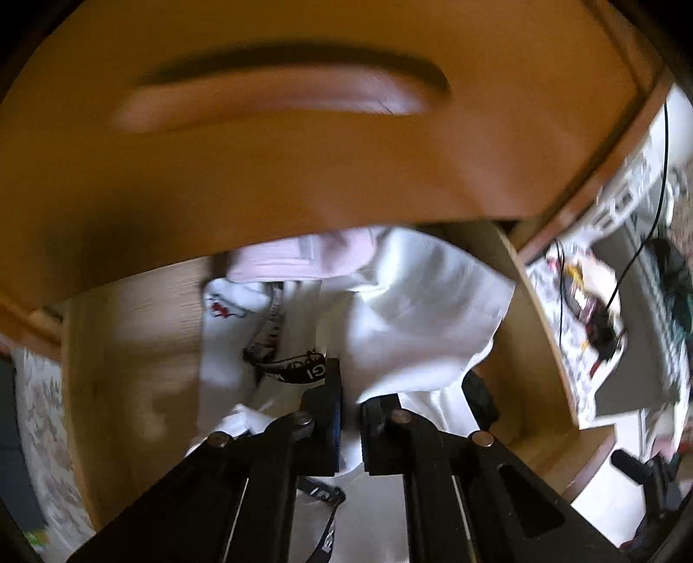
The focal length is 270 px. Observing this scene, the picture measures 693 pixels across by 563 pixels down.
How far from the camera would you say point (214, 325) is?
18.9 cm

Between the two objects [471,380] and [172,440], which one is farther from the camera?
[471,380]

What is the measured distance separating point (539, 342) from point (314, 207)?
0.635 feet

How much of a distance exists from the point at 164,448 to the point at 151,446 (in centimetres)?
1.3

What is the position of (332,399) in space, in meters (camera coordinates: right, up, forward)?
(-0.005, -0.037, 0.089)

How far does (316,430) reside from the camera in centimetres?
7.4

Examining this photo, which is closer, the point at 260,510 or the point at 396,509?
the point at 260,510

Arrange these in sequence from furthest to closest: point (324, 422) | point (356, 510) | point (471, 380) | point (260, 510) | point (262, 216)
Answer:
point (471, 380) > point (356, 510) > point (262, 216) > point (324, 422) > point (260, 510)

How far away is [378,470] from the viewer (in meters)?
0.064

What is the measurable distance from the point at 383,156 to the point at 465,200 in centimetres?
6.3

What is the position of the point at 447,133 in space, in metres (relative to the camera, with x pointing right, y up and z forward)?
(0.039, 0.062, 0.082)

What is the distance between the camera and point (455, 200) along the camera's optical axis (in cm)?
12.4

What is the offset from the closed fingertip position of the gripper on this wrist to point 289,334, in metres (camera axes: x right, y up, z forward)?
(-0.038, 0.008, 0.044)

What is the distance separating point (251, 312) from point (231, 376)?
0.051m

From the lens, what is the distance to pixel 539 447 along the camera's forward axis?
0.164 m

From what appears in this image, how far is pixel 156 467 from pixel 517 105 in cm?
30.8

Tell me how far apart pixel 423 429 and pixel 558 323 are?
62.5 centimetres

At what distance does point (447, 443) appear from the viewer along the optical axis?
0.067 metres

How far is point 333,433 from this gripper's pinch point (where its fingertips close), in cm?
5.8

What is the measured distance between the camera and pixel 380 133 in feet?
0.256

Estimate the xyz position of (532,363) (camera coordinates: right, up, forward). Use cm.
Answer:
(15.6, -5.6, 17.6)

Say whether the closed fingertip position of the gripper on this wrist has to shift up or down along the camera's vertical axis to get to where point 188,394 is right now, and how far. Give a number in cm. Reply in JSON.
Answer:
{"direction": "down", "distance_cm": 4.0}

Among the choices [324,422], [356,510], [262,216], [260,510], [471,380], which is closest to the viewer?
[260,510]

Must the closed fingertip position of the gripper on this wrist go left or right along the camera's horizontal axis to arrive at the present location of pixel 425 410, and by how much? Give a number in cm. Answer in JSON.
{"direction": "right", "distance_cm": 4.5}

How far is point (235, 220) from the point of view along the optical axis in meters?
0.097

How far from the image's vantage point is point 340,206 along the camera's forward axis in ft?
0.358

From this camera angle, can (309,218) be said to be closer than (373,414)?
No
